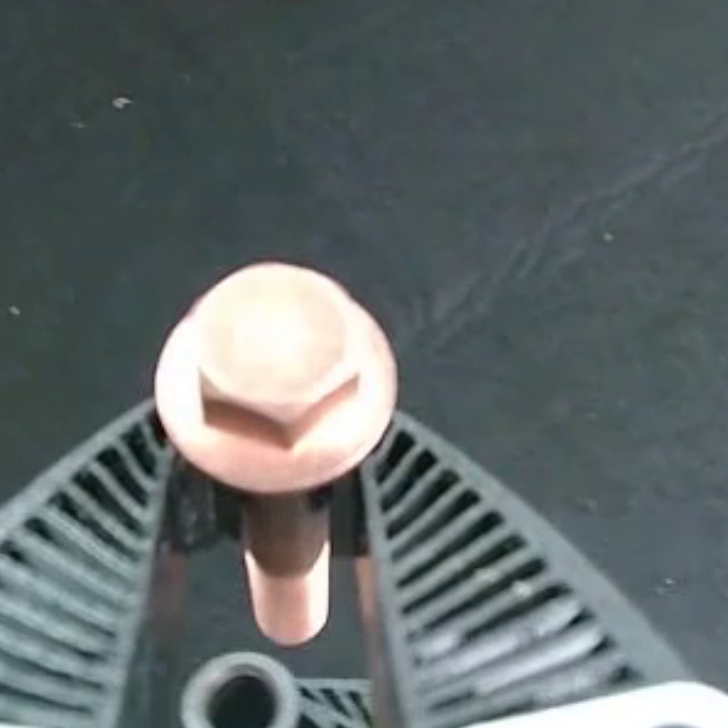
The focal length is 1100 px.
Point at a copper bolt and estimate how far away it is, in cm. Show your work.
Position in the image: (275, 381)
Edge pixels: (216, 482), (396, 397)
Span in pixels = √((396 - 216)² + (482 - 397)²) = 199 px
True span ≈ 1.9 cm
Distance = focal length × true span / span in pixels = 1100 × 1.9 / 199 = 10.5 cm
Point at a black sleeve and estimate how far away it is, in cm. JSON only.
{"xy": [238, 707], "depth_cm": 17.7}
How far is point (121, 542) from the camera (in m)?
0.098
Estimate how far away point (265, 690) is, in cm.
17.6
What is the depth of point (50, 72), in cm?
40.3
